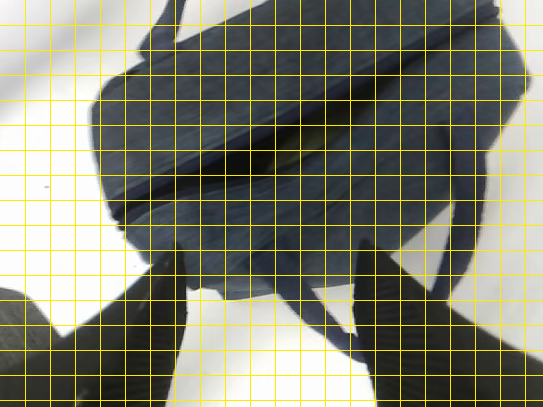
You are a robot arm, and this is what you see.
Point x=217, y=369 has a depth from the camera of 33.4 centimeters.
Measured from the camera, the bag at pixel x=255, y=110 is 19.5 centimeters away.
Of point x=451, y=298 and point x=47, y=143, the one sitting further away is point x=47, y=143.
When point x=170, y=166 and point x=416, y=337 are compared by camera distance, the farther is point x=170, y=166.
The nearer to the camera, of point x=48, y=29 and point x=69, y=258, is point x=69, y=258.
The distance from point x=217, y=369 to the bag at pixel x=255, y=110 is 23.1 centimeters.
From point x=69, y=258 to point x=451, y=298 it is 33.1 centimeters.
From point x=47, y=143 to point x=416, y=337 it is 43.7 centimeters.
